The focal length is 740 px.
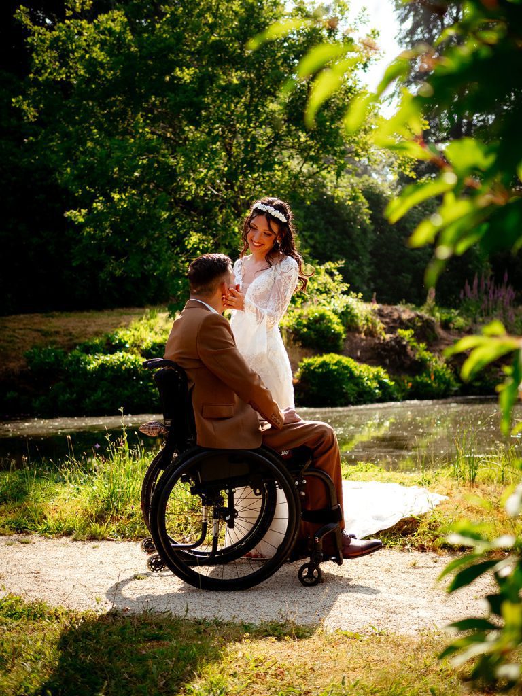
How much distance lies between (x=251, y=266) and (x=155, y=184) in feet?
24.9

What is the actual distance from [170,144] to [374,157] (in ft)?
12.0

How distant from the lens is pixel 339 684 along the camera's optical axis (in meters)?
2.67

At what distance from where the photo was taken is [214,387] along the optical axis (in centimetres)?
381

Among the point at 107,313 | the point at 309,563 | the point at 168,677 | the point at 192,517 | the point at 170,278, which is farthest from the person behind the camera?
the point at 107,313

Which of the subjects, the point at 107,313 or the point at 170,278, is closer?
the point at 170,278

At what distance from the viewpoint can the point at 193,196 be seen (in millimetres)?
12289

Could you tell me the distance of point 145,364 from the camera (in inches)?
154

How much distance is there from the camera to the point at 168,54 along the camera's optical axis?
12.0m

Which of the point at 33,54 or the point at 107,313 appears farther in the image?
the point at 107,313

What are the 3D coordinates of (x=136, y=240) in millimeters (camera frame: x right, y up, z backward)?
(-2068, 1785, -12258)

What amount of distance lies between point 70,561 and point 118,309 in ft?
46.7

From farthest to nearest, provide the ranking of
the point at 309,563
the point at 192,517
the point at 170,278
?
1. the point at 170,278
2. the point at 192,517
3. the point at 309,563

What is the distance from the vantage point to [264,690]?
8.64 ft

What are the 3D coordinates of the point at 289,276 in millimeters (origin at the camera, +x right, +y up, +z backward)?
(184, 467, -4789)

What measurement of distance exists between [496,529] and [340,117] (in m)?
8.99

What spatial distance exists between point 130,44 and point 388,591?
10.6 metres

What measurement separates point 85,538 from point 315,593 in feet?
5.99

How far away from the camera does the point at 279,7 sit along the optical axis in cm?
1241

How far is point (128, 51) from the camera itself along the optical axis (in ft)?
39.2

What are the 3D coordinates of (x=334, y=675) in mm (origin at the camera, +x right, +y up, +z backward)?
(272, -1222, -2738)

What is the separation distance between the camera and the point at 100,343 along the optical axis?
44.7ft

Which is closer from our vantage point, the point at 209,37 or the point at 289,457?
the point at 289,457
